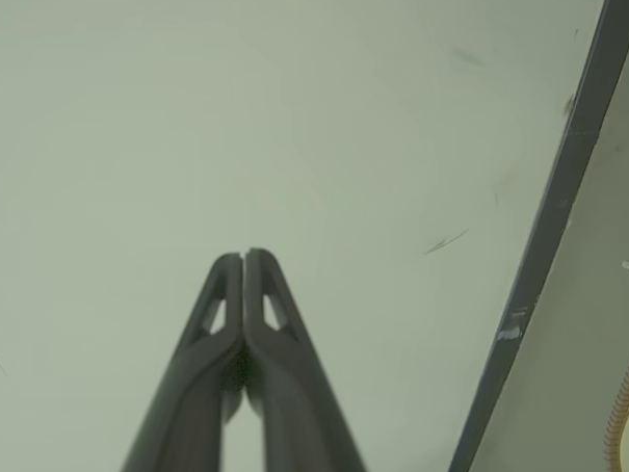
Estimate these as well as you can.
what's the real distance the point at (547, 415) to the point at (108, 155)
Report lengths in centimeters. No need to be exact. I get 70 cm.
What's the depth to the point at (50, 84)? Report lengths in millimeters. Around 472 mm.
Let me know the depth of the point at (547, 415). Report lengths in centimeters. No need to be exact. Around 80 cm.
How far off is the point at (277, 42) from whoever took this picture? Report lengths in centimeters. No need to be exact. Somewhere near 52 cm.
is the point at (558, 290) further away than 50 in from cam Nope.
